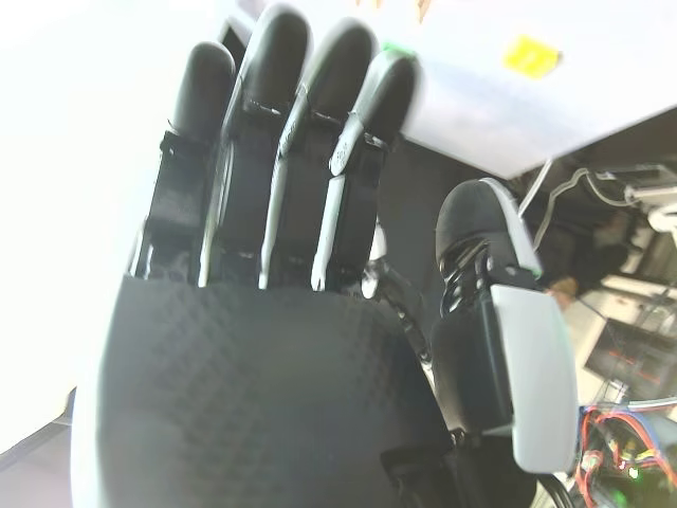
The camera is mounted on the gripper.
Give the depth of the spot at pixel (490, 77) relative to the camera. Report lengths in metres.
0.454
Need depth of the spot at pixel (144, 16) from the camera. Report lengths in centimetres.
44.1
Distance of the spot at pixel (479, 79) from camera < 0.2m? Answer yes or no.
No.
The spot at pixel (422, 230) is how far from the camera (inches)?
44.1
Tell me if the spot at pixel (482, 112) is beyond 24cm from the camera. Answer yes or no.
Yes.
